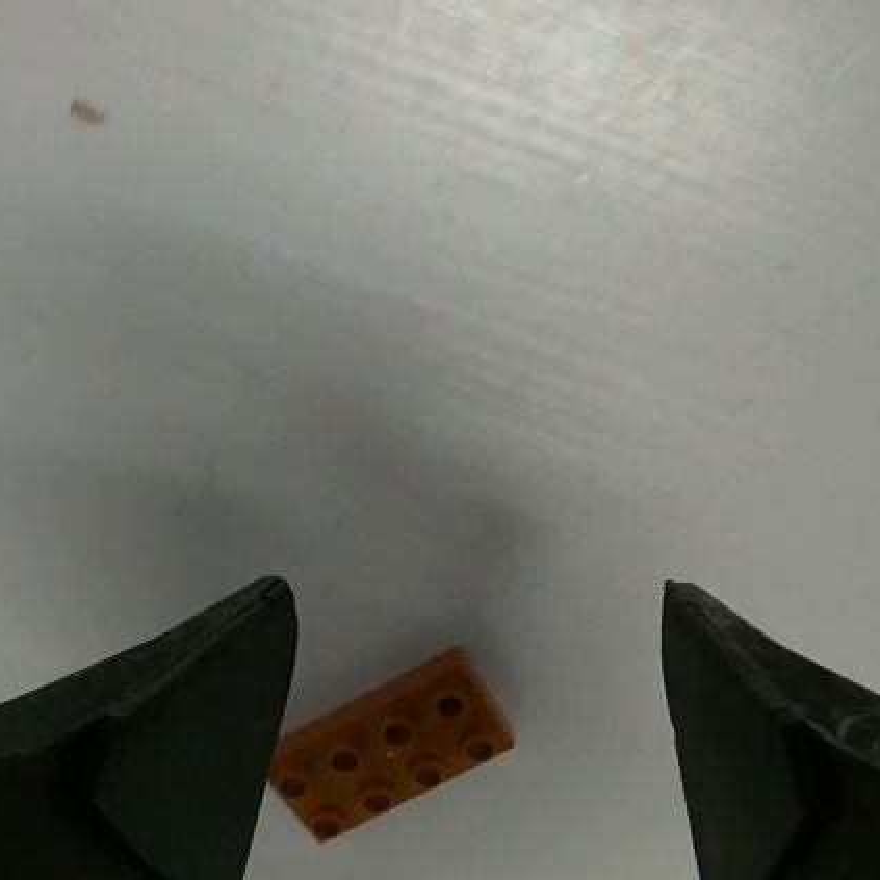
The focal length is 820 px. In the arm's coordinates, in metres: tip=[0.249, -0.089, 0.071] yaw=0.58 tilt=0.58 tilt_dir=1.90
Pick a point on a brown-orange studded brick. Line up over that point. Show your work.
Brown-orange studded brick: at (387, 747)
Spot straight below the gripper: (447, 498)
Gap right in the picture ≈ -0.019 m
Gap up in the picture ≈ -0.066 m
Picture right, in the arm's axes = (cos(yaw), sin(yaw)) = (cos(0.58), sin(0.58)) = (0.836, 0.548)
Picture up, in the arm's axes = (-sin(yaw), cos(yaw)) = (-0.548, 0.836)
Move = gap right * picture right + gap up * picture up = -0.019 * (0.836, 0.548) + (-0.066) * (-0.548, 0.836) = (0.020, -0.066) m
Target = tip + move = (0.249, -0.089) + (0.020, -0.066) = (0.269, -0.155) m
Distance to move = sqrt(0.020^2 + (-0.066)^2) = 0.069 m
Lined up before moving (within 0.02 m)? 0.069 >= 0.02, so no
